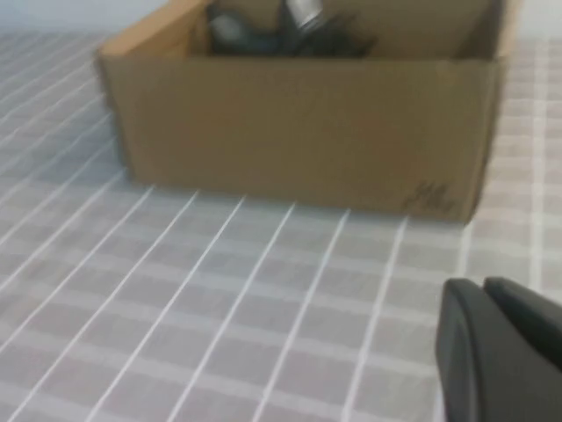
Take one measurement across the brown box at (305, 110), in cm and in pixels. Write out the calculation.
Real size: about 30.9 cm
Endpoints: (116, 110), (497, 110)
Size in pixels = 497 - 116 = 381 px
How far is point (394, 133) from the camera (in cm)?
37.9
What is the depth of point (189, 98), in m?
0.429
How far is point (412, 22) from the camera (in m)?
0.533
